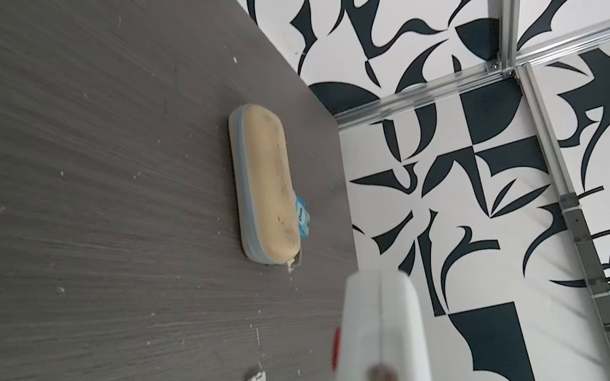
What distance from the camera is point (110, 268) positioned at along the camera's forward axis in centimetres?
29.3

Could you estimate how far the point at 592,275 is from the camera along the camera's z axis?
60.5 cm

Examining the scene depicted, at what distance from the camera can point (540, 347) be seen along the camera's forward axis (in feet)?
2.10

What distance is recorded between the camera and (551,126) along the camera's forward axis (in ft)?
2.30

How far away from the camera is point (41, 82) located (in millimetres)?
286

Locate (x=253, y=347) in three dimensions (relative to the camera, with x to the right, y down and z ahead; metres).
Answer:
(-0.050, 0.154, 0.407)

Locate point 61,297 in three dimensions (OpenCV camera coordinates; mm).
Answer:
(-144, 62, 261)

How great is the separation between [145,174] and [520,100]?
30.25 inches

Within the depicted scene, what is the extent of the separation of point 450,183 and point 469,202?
59 millimetres

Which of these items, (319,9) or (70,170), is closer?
(70,170)

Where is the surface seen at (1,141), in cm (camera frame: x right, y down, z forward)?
(-17.2, -2.6, 25.6)

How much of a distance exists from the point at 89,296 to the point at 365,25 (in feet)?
1.99

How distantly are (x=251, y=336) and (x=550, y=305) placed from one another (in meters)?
0.58

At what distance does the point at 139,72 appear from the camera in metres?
0.37

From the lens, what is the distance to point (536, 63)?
30.29 inches

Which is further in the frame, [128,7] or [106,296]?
[128,7]

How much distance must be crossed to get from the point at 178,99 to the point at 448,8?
1.720 ft

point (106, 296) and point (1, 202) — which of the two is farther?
point (106, 296)

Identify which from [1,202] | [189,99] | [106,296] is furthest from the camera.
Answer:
[189,99]

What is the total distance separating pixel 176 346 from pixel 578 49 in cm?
91.1

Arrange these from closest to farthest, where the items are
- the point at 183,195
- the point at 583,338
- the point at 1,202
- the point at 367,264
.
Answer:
the point at 1,202
the point at 183,195
the point at 583,338
the point at 367,264

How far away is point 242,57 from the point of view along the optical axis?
0.55m

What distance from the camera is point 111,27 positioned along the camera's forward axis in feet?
1.16
